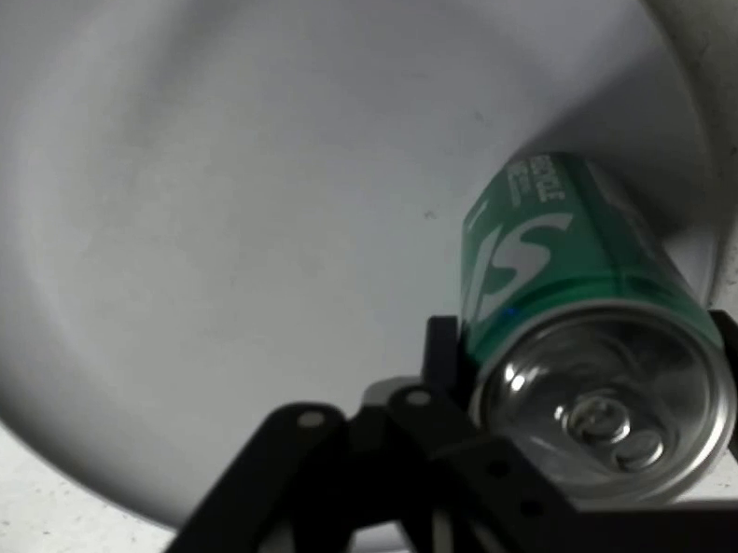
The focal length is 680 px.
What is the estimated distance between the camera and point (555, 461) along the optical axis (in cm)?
14.1

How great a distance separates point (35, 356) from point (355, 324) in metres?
0.12

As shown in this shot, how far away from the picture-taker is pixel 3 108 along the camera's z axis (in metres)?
0.22

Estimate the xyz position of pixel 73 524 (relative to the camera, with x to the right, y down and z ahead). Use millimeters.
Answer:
(-129, 109, 318)

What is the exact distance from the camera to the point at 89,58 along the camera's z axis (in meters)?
0.21

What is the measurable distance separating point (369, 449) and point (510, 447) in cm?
2.9

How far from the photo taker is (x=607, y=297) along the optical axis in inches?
5.09

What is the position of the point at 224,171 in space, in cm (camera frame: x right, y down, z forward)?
(-4.6, -3.4, 22.9)

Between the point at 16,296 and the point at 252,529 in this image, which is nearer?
the point at 252,529

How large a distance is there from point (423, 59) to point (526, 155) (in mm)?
45

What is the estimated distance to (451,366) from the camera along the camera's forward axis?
0.463 ft

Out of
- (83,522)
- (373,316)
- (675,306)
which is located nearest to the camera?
(675,306)

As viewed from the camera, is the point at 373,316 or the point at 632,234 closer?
the point at 632,234

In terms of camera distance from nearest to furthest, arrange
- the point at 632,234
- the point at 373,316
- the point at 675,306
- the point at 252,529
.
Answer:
the point at 252,529
the point at 675,306
the point at 632,234
the point at 373,316

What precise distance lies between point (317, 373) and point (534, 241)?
0.425 ft

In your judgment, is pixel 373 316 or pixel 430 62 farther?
pixel 373 316

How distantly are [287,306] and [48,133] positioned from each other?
93mm

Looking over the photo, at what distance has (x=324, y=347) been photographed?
25.9cm

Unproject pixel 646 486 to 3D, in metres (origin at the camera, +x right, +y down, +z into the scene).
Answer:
(0.059, 0.045, 0.139)

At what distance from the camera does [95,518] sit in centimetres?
31.5

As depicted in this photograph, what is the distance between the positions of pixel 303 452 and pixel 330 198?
134 millimetres

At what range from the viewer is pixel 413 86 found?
21.0 centimetres

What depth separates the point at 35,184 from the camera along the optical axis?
23.6 centimetres
